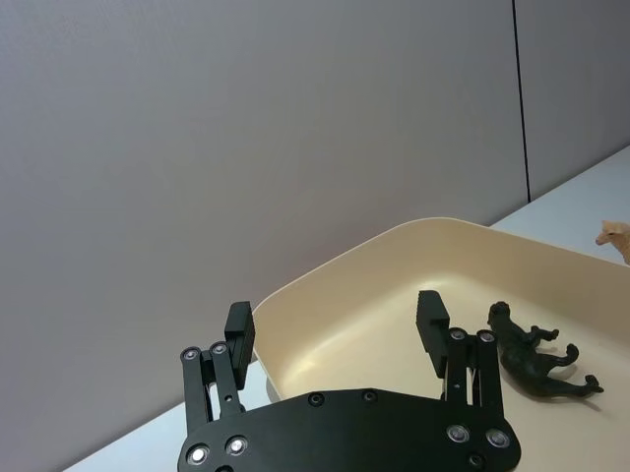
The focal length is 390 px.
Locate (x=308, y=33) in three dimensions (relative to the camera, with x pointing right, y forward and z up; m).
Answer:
(-0.005, 0.350, 0.185)

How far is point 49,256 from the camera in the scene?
30.0 cm

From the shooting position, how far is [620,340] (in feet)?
0.972

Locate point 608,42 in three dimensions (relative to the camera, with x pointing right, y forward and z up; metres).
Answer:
(0.442, 0.576, 0.293)

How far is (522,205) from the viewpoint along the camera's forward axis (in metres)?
0.570

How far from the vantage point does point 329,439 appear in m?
0.111

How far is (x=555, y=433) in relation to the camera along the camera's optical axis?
0.264 m

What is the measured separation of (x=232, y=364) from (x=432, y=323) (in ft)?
0.274

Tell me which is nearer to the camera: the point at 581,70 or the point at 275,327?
the point at 275,327

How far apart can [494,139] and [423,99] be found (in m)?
0.137

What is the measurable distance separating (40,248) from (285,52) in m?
0.259

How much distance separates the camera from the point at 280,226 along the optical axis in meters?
0.390

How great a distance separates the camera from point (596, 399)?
27.9 cm

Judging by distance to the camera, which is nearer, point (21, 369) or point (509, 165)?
point (21, 369)

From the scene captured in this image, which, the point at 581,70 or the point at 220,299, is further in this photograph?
the point at 581,70

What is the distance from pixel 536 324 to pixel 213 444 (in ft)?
1.065

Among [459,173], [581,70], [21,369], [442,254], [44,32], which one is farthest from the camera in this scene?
[581,70]

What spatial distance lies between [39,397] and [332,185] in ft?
1.072

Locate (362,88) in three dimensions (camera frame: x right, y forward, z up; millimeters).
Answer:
(49, 392, 152)

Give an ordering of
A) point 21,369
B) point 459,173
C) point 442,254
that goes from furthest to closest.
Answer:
point 459,173 → point 442,254 → point 21,369

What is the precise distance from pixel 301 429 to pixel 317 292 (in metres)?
0.270

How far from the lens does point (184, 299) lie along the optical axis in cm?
36.3

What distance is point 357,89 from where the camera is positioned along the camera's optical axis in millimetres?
390
